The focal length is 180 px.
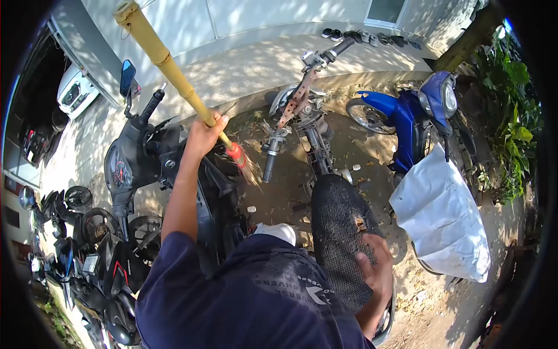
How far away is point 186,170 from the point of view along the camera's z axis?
1.063ft

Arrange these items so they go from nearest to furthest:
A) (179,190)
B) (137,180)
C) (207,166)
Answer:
(179,190)
(137,180)
(207,166)

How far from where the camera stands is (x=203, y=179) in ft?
2.81

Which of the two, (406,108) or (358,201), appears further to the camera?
(406,108)

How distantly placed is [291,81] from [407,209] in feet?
4.31

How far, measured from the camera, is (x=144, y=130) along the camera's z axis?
45.0cm

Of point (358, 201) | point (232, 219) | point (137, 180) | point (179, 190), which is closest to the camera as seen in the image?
point (179, 190)

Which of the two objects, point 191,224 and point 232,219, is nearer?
point 191,224

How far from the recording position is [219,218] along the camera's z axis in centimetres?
93.0

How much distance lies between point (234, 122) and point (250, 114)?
0.17 metres

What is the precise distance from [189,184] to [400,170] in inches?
52.43

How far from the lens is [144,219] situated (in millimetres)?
1110

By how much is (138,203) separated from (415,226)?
7.629ft

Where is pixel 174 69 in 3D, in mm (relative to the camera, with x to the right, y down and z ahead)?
(-116, -118, 158)

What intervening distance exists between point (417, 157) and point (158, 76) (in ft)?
8.17

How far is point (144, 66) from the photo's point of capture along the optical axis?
1.26 m

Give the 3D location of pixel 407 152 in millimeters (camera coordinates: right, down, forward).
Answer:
(896, -125, 961)

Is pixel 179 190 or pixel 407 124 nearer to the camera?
pixel 179 190

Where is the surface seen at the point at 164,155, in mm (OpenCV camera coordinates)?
(-418, -60, 583)

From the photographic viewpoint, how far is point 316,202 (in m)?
0.76

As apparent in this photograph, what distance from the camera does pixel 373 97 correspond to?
3.415 feet

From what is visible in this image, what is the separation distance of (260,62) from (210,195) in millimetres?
1231

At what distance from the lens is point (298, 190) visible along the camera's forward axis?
141.0cm
